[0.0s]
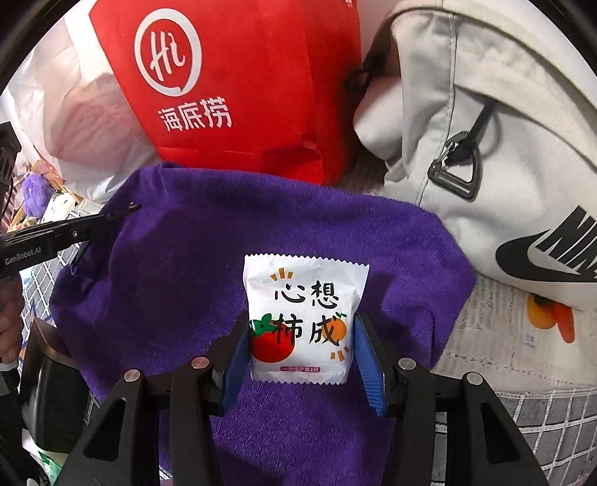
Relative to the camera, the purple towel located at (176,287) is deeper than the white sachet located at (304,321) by 2.8 inches.
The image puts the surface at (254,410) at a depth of 4.6 inches.
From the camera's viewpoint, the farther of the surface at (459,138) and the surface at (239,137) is the surface at (239,137).
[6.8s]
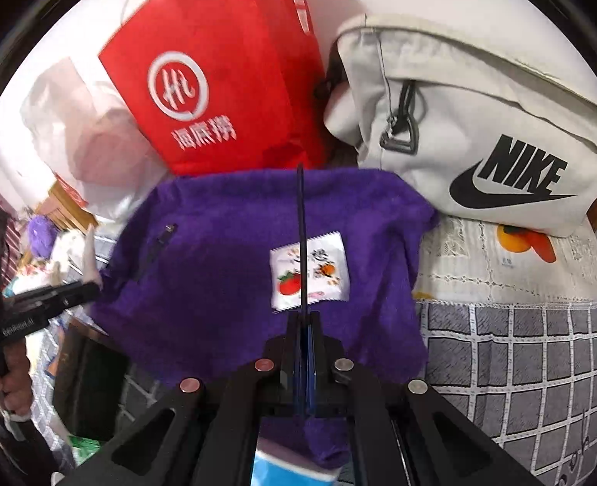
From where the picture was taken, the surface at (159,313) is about 8.1 inches away.
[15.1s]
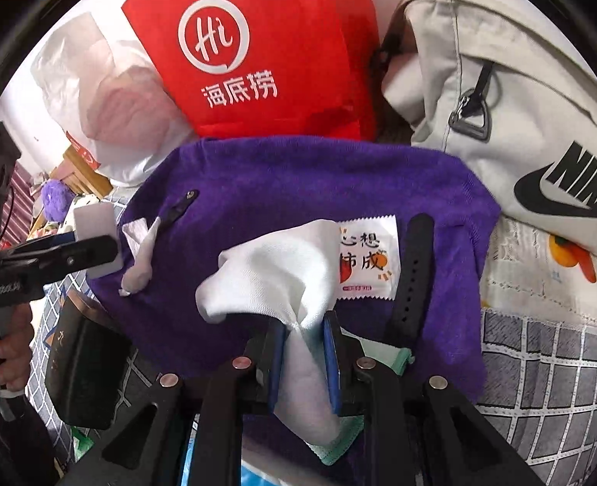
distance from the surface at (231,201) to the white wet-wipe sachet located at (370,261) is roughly 5.8 inches
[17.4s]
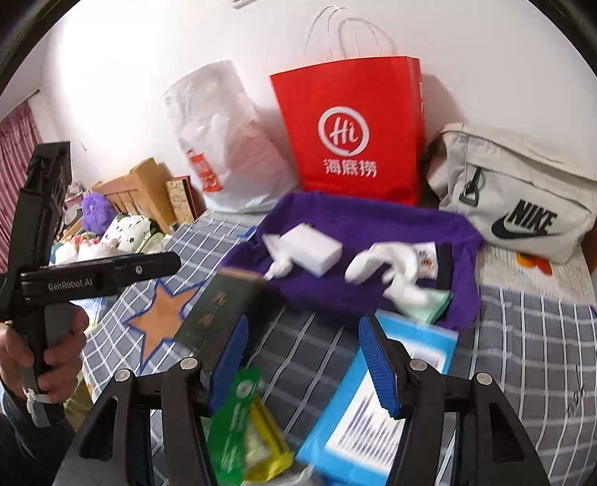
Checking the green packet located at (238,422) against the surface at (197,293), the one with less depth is the green packet located at (238,422).
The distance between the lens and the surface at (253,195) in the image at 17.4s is 18.4 inches.
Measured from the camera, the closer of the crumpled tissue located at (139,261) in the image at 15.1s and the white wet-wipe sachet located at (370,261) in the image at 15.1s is the white wet-wipe sachet.
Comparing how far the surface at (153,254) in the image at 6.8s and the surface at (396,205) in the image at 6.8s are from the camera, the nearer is the surface at (396,205) in the image at 6.8s.
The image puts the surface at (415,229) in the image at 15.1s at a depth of 5.9 inches.
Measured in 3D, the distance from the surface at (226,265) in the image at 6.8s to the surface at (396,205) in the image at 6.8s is 6.4 inches.
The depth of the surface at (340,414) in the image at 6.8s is 2.4 inches.
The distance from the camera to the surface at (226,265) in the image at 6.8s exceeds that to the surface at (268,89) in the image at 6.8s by 1.9 inches.
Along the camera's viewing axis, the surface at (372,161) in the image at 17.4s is 13.9 inches out.
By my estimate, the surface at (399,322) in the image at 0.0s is 4.6 inches from the camera.
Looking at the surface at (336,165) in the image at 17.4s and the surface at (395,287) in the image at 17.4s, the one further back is the surface at (336,165) in the image at 17.4s.
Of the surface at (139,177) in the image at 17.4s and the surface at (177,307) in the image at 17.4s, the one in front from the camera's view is the surface at (177,307) in the image at 17.4s.
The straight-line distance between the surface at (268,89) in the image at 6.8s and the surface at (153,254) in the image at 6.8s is 9.2 inches.
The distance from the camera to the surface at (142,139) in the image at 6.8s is 11.6 inches.
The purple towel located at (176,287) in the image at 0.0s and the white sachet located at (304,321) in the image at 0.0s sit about 4.9 inches from each other.
